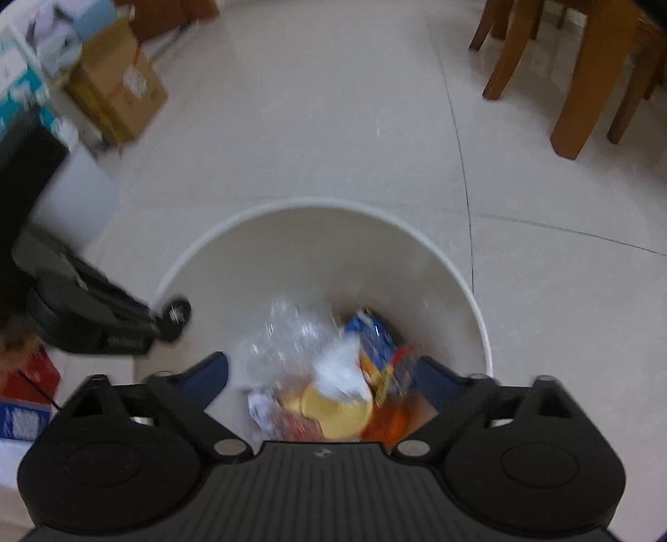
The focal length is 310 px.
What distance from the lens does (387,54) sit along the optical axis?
0.735 metres

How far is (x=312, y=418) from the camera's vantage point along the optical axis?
11.73 inches

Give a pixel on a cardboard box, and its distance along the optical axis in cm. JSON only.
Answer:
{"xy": [116, 89], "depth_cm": 63.3}

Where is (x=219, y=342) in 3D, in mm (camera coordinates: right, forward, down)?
(-99, 287, 51)

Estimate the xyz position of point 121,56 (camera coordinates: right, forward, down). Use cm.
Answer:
(-61.5, 60.4, -71.1)

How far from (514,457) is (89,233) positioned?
81.7 cm

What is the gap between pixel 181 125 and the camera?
2.380 feet

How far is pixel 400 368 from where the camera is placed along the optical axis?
29.4cm

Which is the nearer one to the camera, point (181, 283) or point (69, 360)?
point (181, 283)

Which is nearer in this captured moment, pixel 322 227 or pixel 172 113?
pixel 322 227

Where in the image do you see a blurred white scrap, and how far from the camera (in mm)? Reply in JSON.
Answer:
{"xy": [341, 370], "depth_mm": 322}

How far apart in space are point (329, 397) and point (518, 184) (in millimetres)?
559

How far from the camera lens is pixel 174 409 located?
0.071 metres

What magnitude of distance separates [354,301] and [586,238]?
0.531 meters

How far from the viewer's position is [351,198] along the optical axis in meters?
0.552

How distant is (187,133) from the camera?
704mm

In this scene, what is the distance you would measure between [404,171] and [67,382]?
0.862m

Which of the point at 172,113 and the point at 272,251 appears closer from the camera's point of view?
the point at 272,251

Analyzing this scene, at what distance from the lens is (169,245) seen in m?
0.573
